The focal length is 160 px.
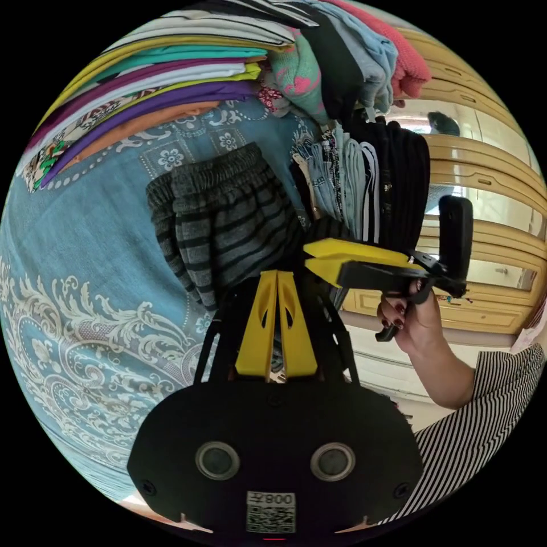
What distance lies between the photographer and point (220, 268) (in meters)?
0.287

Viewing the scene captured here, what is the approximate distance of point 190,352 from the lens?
34.2 centimetres

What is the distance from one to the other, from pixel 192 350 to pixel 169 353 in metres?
0.060

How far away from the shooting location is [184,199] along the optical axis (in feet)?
0.674

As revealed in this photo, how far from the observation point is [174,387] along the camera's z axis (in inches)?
12.20

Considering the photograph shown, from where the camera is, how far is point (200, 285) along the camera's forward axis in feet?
0.874

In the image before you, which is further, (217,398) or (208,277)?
(208,277)

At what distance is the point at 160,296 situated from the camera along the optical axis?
274 millimetres

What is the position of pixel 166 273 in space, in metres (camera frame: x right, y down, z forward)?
(-0.220, -0.009, 0.275)

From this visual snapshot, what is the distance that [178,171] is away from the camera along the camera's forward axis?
0.627 feet

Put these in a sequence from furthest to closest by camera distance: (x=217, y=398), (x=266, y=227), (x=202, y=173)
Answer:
(x=266, y=227) → (x=202, y=173) → (x=217, y=398)

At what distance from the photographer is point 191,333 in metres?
0.338

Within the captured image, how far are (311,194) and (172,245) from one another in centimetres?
43.4

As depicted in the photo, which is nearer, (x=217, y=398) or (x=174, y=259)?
(x=217, y=398)

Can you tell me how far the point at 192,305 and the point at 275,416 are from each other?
34.2 centimetres

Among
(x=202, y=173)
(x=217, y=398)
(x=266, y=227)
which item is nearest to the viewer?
(x=217, y=398)

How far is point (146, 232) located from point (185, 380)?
0.374 meters

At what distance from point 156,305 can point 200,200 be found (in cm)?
22.3

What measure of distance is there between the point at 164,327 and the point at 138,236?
0.195 meters

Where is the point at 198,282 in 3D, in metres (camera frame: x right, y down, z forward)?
(-0.138, 0.008, 0.263)

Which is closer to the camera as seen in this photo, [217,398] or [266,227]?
[217,398]

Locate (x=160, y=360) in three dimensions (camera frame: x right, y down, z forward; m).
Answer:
(-0.268, 0.191, 0.285)

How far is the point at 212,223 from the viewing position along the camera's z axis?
24.8 cm
